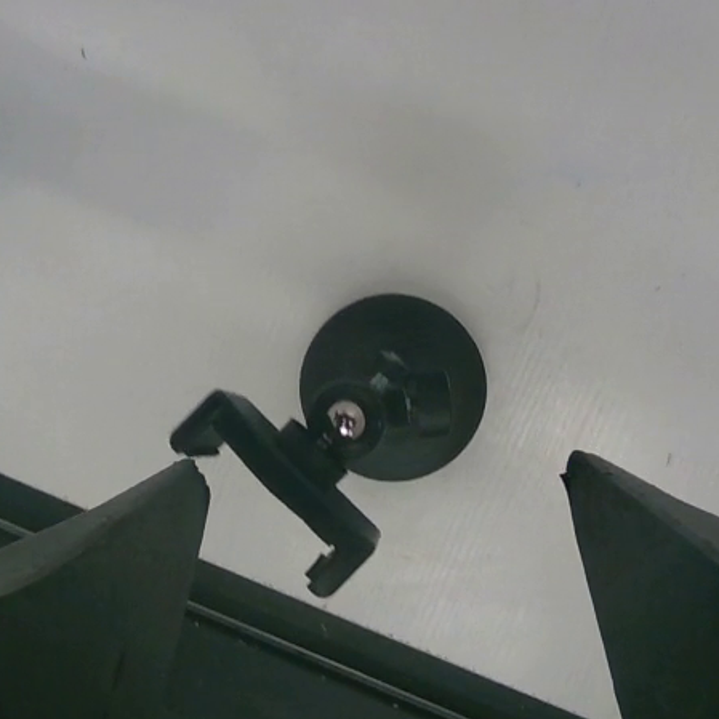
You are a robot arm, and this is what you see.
Distance from the end of the fingers to the strip @ (386, 687), please. (in cm) Reply in plain English.

Around 29.3 cm, I'd say.

